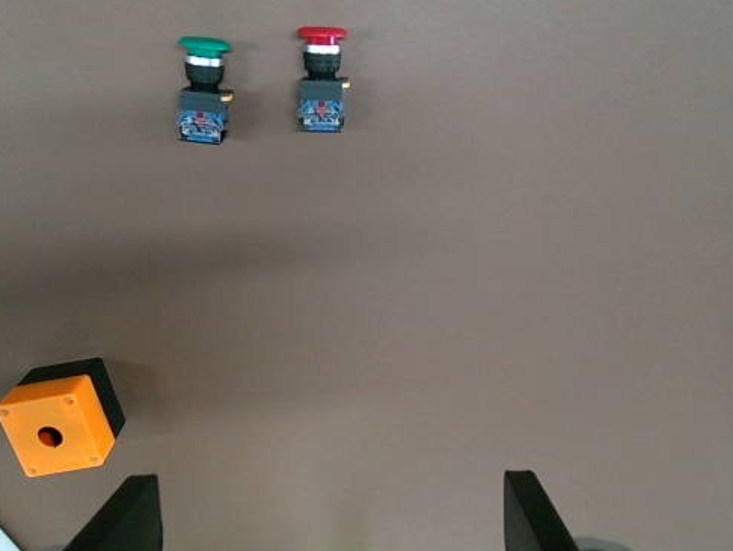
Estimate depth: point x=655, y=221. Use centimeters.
53.3 centimeters
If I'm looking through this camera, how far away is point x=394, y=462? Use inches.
24.5 inches
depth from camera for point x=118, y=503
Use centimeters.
13.6 centimeters
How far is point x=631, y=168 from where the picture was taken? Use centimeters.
51.4 centimeters
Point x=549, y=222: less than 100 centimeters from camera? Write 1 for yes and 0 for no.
1
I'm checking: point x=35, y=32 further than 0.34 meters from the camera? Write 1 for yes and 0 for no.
1
